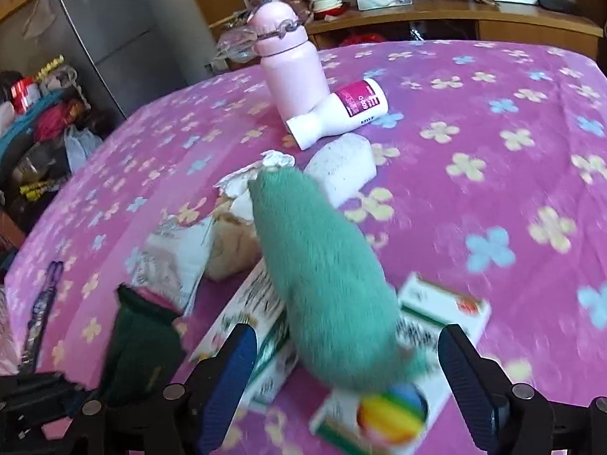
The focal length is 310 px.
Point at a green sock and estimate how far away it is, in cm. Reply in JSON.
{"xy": [330, 280], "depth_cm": 12.3}
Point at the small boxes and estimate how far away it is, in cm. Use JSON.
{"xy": [380, 425], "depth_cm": 12.5}
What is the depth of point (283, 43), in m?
0.264
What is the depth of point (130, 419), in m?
0.061
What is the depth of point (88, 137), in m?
1.115
